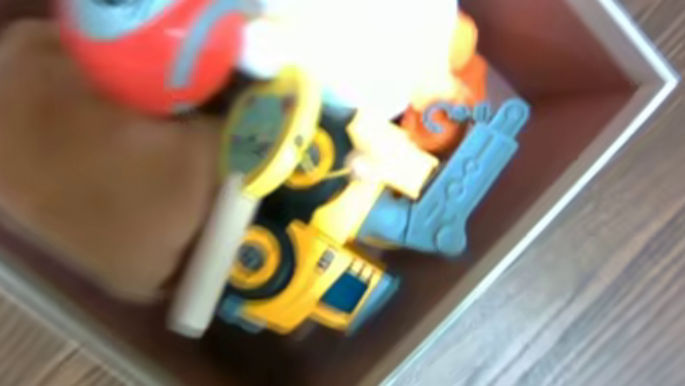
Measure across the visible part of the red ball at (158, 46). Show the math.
True size: about 5.3 cm
Edges: (67, 46), (238, 46)
Size in pixels = 238 - 67 = 171 px
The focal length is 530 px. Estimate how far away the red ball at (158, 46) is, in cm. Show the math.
Distance from the camera = focal length * true size / size in pixels = 530 * 5.3 / 171 = 16.4 cm
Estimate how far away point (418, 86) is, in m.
0.190
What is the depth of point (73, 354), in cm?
27.7
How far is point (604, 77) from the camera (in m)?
0.178
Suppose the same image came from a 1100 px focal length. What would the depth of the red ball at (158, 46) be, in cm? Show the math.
Distance from the camera = focal length * true size / size in pixels = 1100 * 5.3 / 171 = 34.1 cm
